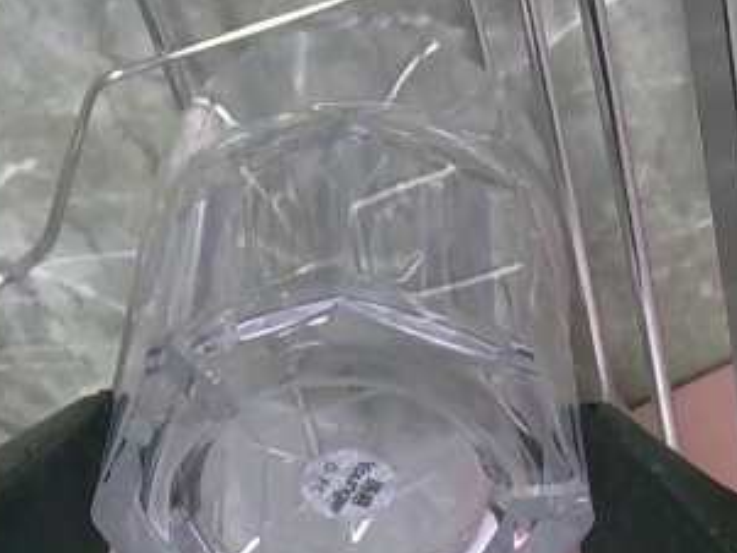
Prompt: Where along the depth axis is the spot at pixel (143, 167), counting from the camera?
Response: Roughly 23.3 cm from the viewpoint.

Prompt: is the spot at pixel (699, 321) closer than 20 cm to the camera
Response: no

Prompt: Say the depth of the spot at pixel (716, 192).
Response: It's roughly 24.5 cm from the lens.

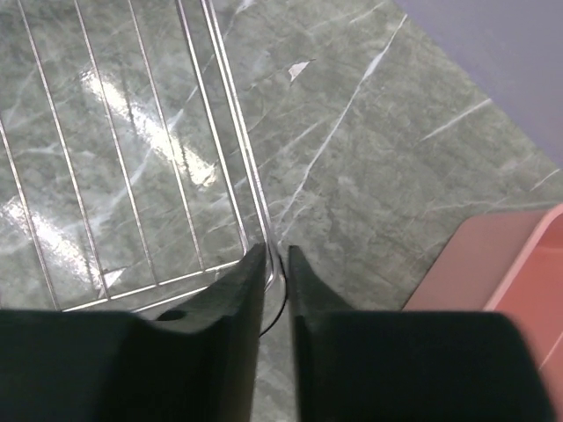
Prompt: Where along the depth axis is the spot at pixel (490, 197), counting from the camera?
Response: Roughly 27.0 cm from the viewpoint.

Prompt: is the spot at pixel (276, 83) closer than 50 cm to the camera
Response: yes

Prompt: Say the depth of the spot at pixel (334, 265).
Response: It's roughly 25.4 cm from the lens.

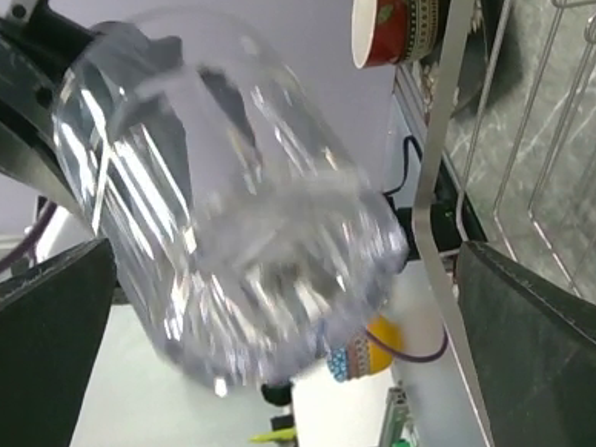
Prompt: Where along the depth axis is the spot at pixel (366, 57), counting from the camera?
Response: Roughly 60.4 cm from the viewpoint.

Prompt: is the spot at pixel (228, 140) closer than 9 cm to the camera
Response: no

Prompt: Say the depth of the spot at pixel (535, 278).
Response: It's roughly 11.2 cm from the lens.

